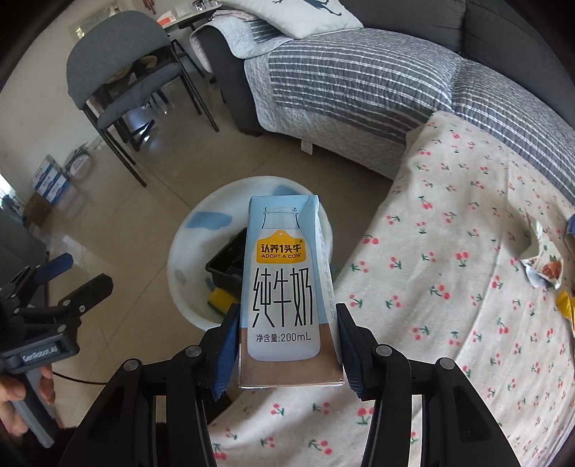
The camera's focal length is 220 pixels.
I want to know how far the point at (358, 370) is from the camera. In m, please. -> around 0.070m
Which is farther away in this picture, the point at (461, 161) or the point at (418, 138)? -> the point at (418, 138)
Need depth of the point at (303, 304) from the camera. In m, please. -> around 0.102m
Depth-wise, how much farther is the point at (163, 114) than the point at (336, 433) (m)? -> around 1.205m
